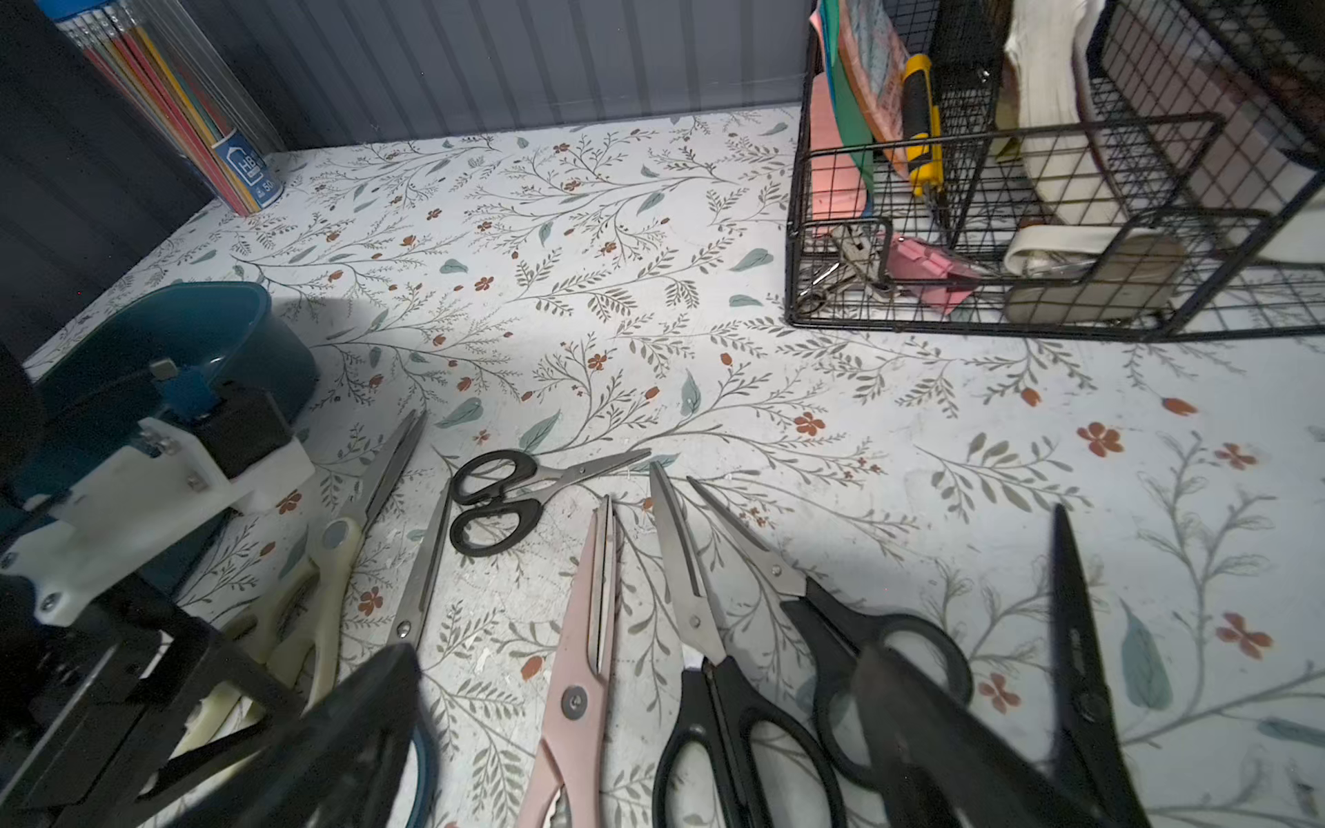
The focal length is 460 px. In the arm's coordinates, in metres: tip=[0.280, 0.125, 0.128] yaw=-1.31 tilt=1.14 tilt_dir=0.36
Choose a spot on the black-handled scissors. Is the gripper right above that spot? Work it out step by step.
Black-handled scissors: at (724, 696)
Spot straight below the gripper: (704, 732)
Offset right in the image ≈ 0.009 m
Offset up in the image ≈ 0.011 m
Image right, in the arm's axes = (cos(yaw), sin(yaw)) = (cos(-1.31), sin(-1.31)) = (0.258, -0.966)
Image up, in the arm's axes = (-sin(yaw), cos(yaw)) = (0.966, 0.258)
Move = offset right × image right + offset up × image up = 0.009 × (0.258, -0.966) + 0.011 × (0.966, 0.258) = (0.013, -0.006) m
Target = tip + move = (0.280, 0.125) + (0.013, -0.006) = (0.293, 0.119) m
Distance to move = √(0.013² + (-0.006)²) = 0.014 m
Lined up (within 0.02 m)? 0.014 < 0.02, so yes
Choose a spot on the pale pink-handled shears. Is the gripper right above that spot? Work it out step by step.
Pale pink-handled shears: at (573, 703)
Spot straight below the gripper: (704, 732)
Offset right in the image ≈ -0.056 m
Offset up in the image ≈ 0.010 m
Image right, in the arm's axes = (cos(yaw), sin(yaw)) = (cos(-1.31), sin(-1.31)) = (0.258, -0.966)
Image up, in the arm's axes = (-sin(yaw), cos(yaw)) = (0.966, 0.258)
Move = offset right × image right + offset up × image up = -0.056 × (0.258, -0.966) + 0.010 × (0.966, 0.258) = (-0.005, 0.057) m
Target = tip + move = (0.280, 0.125) + (-0.005, 0.057) = (0.275, 0.182) m
Distance to move = √((-0.005)² + 0.057²) = 0.057 m
Lined up (within 0.02 m)? 0.057 ≥ 0.02, so no
